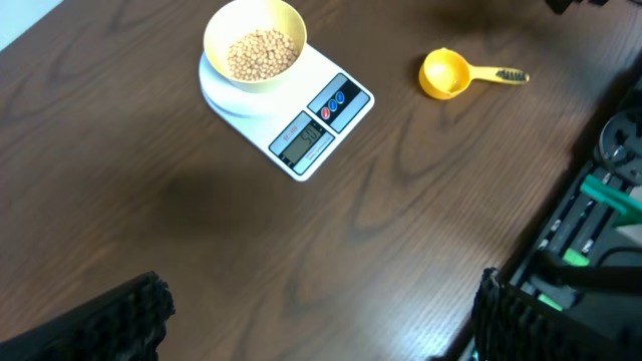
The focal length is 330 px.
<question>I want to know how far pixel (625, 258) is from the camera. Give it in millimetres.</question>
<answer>377 millimetres from the camera.</answer>
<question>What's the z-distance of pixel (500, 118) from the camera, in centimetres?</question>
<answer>The camera is 43.2 centimetres from pixel (500, 118).</answer>
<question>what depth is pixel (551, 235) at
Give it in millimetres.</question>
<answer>375 millimetres from the camera.</answer>
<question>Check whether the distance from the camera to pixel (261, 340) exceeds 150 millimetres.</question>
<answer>Yes</answer>
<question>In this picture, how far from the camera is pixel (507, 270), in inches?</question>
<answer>15.0 inches.</answer>
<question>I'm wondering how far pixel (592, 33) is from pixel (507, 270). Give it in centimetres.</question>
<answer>approx 37.1 centimetres</answer>
